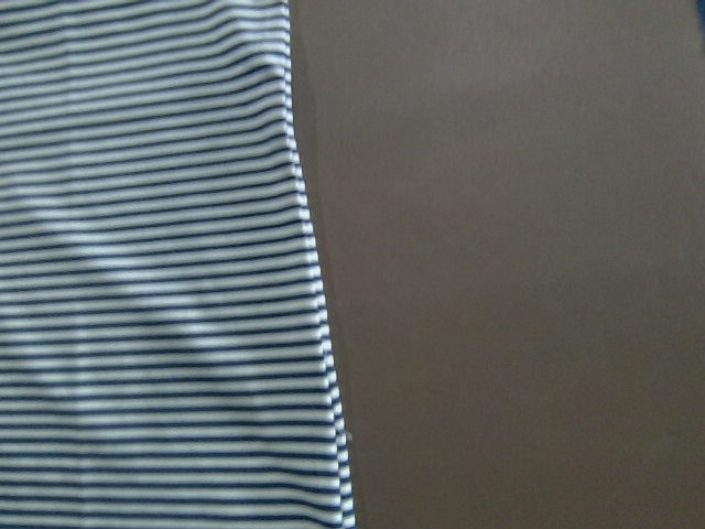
the spot at (512, 64) distance from lens (millimeters) ... 211
the spot at (681, 384) distance from lens (millimeters) ... 192
the spot at (390, 508) distance from lens (millimeters) ... 202
the spot at (398, 438) distance from lens (millimeters) ... 205
the spot at (631, 290) distance from lens (millimeters) ... 197
